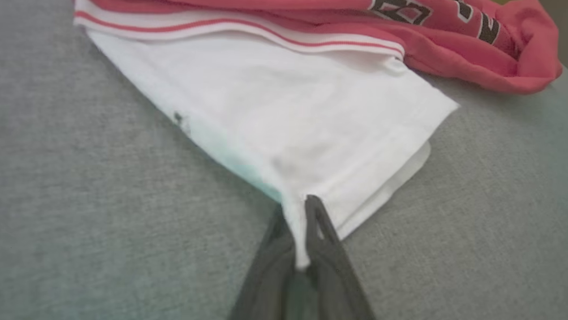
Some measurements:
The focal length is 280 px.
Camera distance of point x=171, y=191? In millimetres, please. 92 millimeters
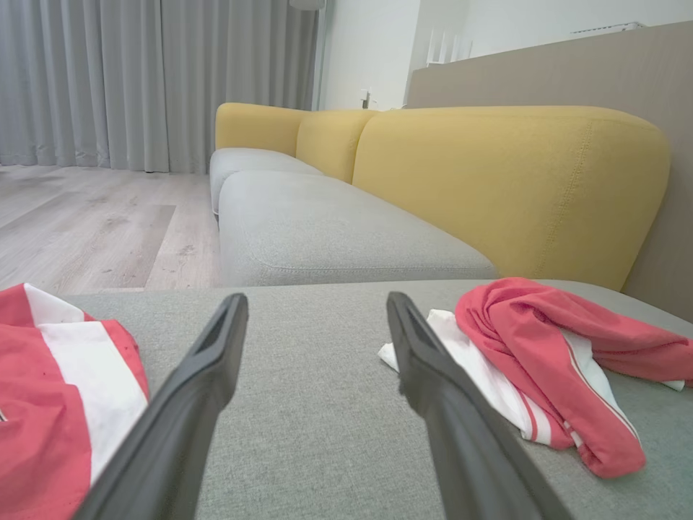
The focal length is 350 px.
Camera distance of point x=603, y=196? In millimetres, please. 736 millimeters
